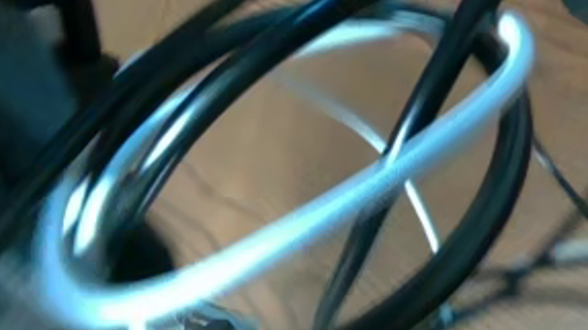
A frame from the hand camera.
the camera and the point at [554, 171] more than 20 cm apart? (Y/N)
Y

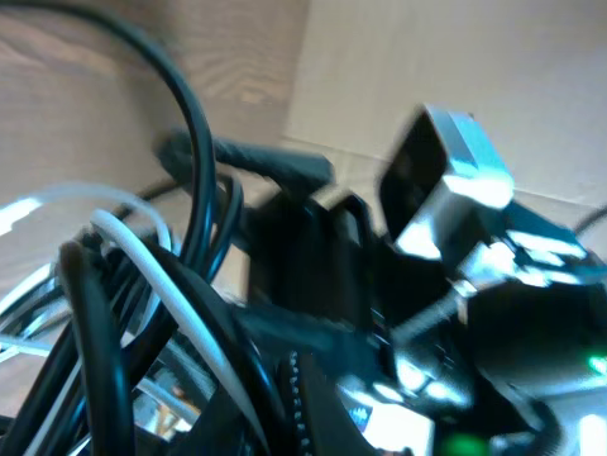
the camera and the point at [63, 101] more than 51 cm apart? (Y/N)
N

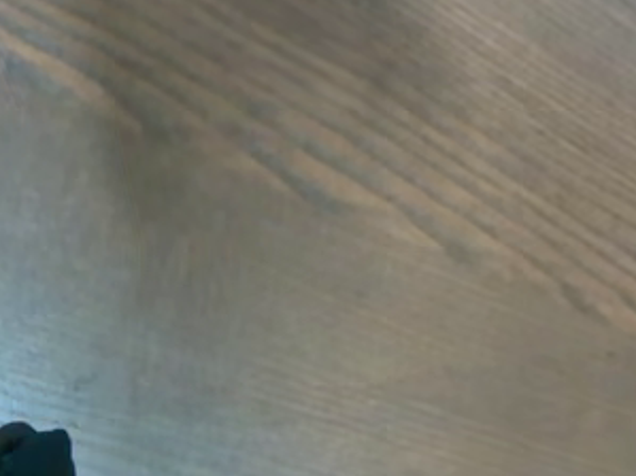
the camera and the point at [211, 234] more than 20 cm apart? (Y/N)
Y

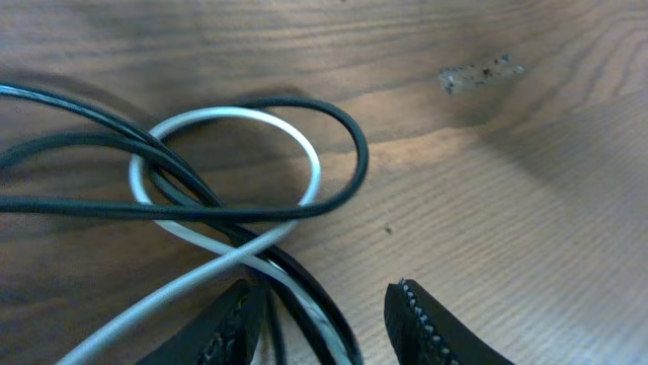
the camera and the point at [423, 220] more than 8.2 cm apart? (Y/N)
Y

